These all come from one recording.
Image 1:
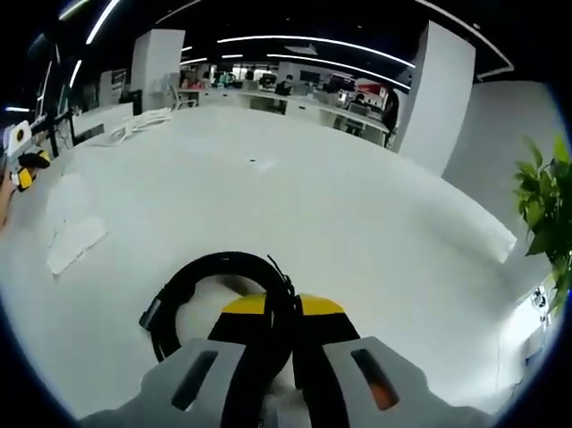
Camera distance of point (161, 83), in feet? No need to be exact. 9
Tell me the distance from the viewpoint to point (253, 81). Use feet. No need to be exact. 11
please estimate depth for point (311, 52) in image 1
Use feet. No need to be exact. 12
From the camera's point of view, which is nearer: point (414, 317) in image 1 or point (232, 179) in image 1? point (414, 317) in image 1
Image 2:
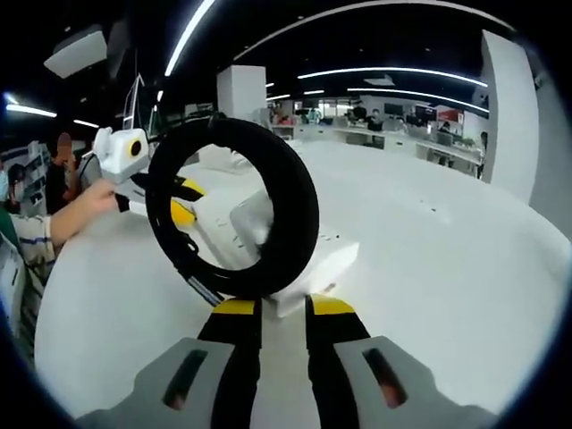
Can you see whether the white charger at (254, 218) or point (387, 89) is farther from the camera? point (387, 89)
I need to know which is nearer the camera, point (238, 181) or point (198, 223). point (198, 223)
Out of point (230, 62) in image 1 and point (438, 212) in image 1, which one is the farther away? point (230, 62) in image 1
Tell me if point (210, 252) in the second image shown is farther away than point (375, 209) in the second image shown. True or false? False.
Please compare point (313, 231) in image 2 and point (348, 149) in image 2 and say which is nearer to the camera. point (313, 231) in image 2
